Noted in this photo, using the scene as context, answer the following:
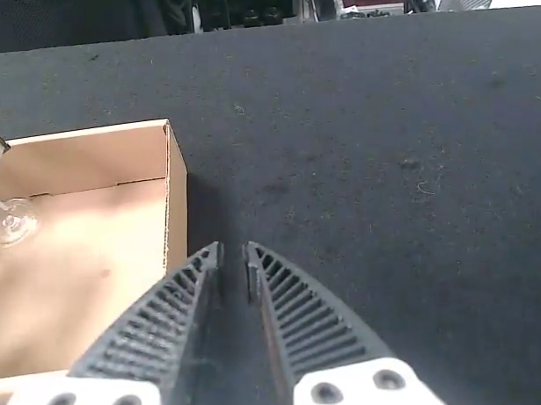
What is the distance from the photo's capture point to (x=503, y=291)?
213mm

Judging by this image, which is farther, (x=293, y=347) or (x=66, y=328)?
(x=66, y=328)

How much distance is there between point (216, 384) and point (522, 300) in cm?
16.3

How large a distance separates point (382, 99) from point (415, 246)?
121mm

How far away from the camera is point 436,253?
8.97 inches

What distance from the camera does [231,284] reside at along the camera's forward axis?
0.224 m

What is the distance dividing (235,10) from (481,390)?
1272 millimetres

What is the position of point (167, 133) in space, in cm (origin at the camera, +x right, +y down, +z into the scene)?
(-5.9, -3.9, 22.7)

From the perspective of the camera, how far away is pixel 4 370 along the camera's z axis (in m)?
0.210

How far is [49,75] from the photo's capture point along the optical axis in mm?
344

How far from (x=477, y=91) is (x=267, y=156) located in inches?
6.30

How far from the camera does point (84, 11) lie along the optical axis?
1.840 ft

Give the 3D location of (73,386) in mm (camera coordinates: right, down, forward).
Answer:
(-38, 36, 77)

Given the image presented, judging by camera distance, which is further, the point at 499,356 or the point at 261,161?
the point at 261,161

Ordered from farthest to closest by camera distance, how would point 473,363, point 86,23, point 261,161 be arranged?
point 86,23 → point 261,161 → point 473,363

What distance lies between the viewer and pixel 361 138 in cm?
27.9

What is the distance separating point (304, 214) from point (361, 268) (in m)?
0.048

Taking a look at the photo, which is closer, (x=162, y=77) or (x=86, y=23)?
(x=162, y=77)

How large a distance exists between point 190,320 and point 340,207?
0.543ft

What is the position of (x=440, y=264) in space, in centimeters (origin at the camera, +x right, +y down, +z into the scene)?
(9.4, 3.5, 22.4)

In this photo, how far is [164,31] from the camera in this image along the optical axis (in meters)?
0.699

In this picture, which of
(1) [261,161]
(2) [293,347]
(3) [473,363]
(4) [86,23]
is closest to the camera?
(2) [293,347]

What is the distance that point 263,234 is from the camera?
24.4 cm
